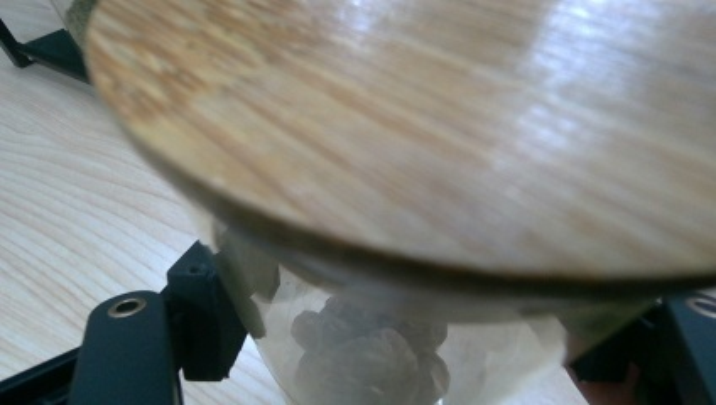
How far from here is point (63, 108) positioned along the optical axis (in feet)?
0.930

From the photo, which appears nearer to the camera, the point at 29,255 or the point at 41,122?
the point at 29,255

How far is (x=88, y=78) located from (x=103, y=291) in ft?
0.652

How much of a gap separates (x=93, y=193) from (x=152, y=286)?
0.283ft

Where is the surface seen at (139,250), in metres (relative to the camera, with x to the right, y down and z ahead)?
(-0.121, 0.027, 0.202)

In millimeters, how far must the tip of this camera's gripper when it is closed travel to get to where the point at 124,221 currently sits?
178

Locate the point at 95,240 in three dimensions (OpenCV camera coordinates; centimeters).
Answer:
(-14.7, 2.2, 20.5)

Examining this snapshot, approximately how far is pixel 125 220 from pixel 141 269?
0.127 feet

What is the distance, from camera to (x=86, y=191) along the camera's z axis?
22.9 cm

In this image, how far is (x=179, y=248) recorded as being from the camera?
204mm

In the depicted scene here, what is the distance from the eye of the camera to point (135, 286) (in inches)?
7.42

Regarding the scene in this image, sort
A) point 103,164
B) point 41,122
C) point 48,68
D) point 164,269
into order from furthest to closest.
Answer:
point 48,68, point 41,122, point 103,164, point 164,269

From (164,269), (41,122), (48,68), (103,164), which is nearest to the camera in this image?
(164,269)

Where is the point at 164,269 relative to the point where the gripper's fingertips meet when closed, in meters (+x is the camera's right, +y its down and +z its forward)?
(-0.112, 0.029, 0.083)

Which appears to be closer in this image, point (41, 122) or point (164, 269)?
point (164, 269)

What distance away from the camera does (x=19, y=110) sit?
279mm

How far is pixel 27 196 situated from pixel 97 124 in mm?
74

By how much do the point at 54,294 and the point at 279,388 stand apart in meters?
0.126

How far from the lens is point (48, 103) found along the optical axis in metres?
0.287

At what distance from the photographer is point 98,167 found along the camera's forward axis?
0.243 metres

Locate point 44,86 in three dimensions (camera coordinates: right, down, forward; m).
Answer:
(-0.258, -0.095, 0.301)

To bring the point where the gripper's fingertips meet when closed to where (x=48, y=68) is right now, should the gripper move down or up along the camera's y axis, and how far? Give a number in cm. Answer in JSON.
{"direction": "up", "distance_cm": 12.4}

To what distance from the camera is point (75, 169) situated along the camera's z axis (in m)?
0.241

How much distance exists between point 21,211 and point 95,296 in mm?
86

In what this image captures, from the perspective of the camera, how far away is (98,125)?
0.271 metres
